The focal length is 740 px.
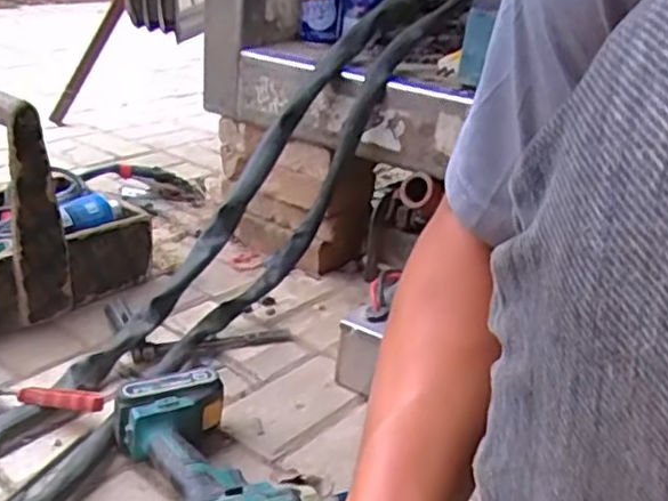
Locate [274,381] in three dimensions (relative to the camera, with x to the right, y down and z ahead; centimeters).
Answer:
(-6.8, 15.2, 84.2)

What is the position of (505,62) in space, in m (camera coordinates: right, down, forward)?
(0.070, -0.077, 0.317)

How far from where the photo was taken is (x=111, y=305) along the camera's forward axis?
0.920 m

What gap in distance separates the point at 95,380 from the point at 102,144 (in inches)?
32.24

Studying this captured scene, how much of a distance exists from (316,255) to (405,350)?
72.5cm

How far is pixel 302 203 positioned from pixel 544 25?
2.735 ft

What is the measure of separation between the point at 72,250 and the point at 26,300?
3.26 inches

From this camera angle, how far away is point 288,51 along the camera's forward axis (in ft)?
3.536

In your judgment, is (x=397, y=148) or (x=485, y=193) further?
(x=397, y=148)

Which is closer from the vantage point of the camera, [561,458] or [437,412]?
[561,458]

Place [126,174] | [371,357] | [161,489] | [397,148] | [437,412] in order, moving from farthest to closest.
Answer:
[126,174] > [397,148] > [371,357] > [161,489] > [437,412]

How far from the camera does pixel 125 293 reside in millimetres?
957

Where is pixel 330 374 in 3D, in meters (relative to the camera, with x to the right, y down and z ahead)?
(-0.004, 0.146, 0.862)

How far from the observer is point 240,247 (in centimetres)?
115.2

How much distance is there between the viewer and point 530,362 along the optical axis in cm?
18.7

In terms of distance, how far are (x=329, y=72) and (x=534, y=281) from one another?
2.701ft

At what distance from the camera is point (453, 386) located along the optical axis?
0.348 m

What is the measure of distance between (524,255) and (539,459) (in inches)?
2.02

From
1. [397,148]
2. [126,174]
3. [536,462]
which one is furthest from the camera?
[126,174]

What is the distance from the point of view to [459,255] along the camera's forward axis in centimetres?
38.6

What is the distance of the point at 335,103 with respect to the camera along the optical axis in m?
0.992

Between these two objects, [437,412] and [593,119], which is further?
[437,412]

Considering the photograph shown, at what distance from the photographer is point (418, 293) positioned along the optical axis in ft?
1.261
